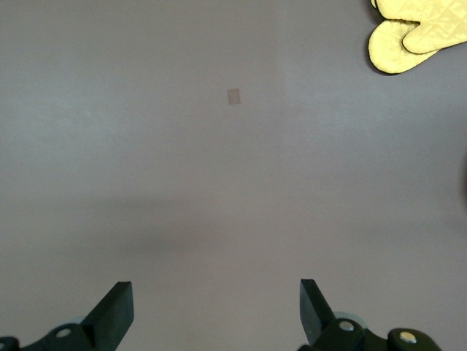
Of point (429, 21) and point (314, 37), point (429, 21) is higher.
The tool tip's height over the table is 41.1 cm.
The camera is 56.6 cm above the table.
